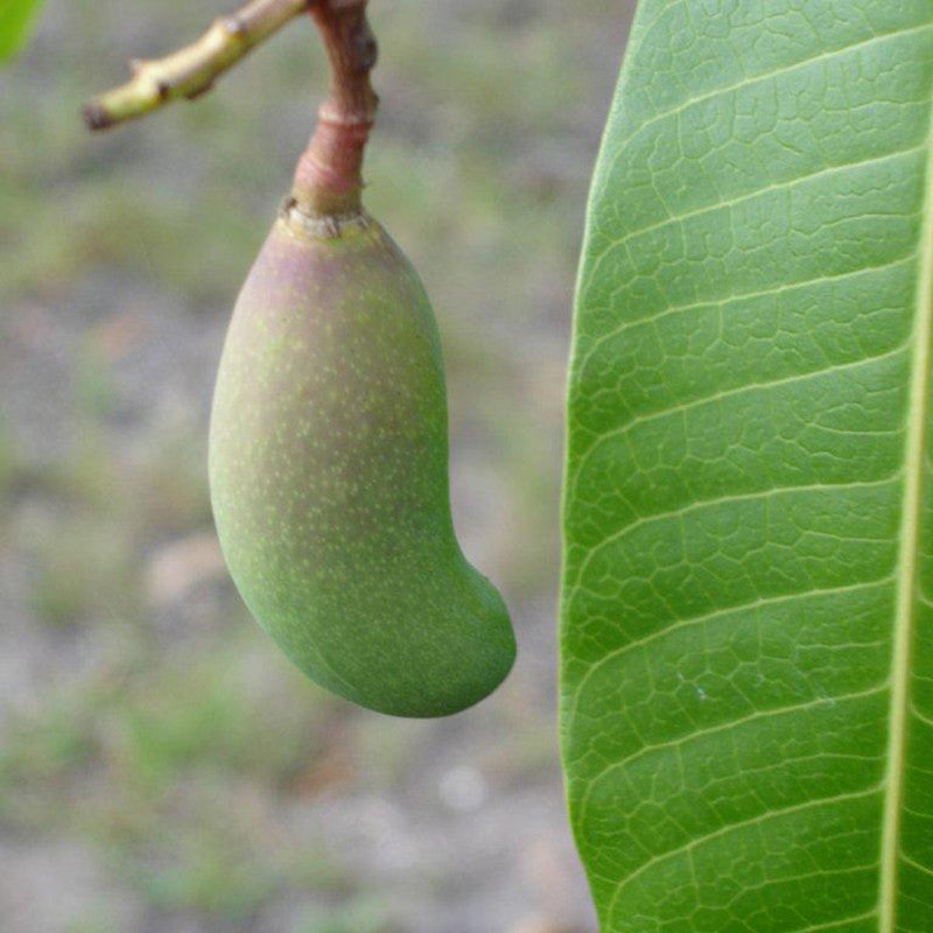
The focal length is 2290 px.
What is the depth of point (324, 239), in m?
0.212
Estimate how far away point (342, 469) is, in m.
0.210
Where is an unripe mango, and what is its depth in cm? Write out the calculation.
Location: (350, 476)
Opposite edges: (287, 210), (402, 714)
Apparent span = √((402 − 287)² + (714 − 210)²) = 517 px
True span ≈ 4.8 cm
Depth = focal length × true span / apparent span = 2290 × 4.8 / 517 = 21.3 cm
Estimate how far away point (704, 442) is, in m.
0.196
